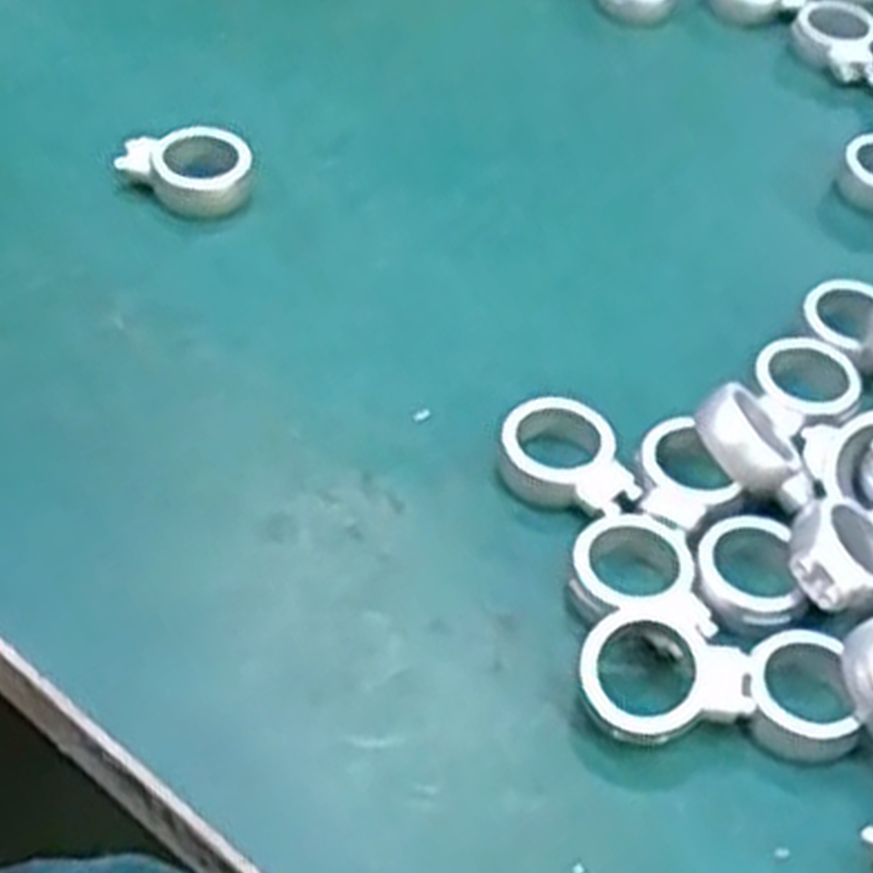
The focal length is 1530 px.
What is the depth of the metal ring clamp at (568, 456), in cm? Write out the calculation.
Opposite edges: (497, 470), (631, 471)
Real size ≈ 3.0 cm
Size in pixels = √((631 − 497)² + (471 − 470)²) = 134 px
Distance = focal length × real size / size in pixels = 1530 × 3.0 / 134 = 34.3 cm
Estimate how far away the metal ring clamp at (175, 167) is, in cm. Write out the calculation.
Opposite edges: (114, 171), (253, 171)
Real size ≈ 3.6 cm
Size in pixels = 253 − 114 = 139 px
Distance = focal length × real size / size in pixels = 1530 × 3.6 / 139 = 39.6 cm
